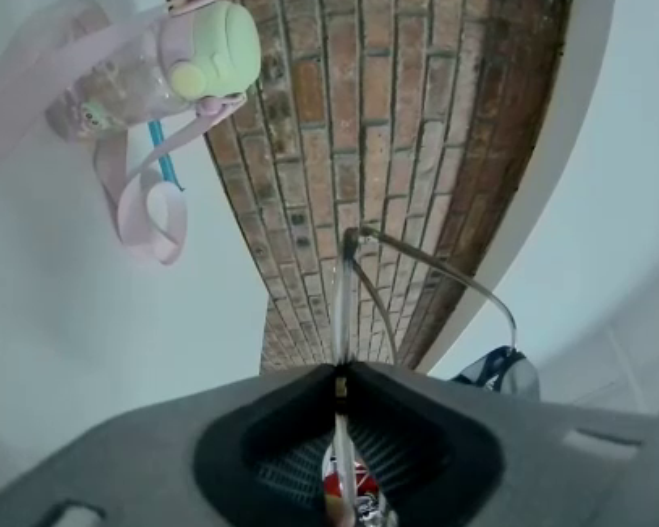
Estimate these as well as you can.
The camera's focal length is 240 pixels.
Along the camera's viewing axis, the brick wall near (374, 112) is 40.3 cm out.
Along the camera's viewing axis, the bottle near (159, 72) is 12.0 cm out.
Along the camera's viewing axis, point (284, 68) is 33.9 cm out.
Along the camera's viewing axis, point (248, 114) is 39.0 cm out.
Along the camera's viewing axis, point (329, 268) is 73.2 cm out.
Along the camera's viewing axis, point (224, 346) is 47.7 cm out.
